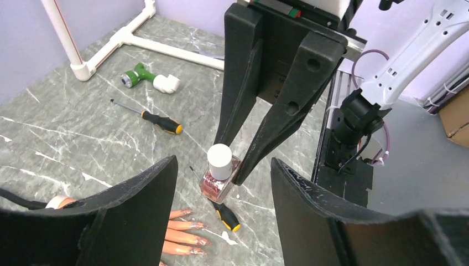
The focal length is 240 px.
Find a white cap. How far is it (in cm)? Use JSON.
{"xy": [219, 154], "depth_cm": 15.0}
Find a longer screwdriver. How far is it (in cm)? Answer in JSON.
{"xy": [170, 126], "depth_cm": 52.8}
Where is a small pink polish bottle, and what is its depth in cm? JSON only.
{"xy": [215, 184], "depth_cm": 17.4}
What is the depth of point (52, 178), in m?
0.450
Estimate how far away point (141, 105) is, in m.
0.587
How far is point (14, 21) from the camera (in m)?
0.505
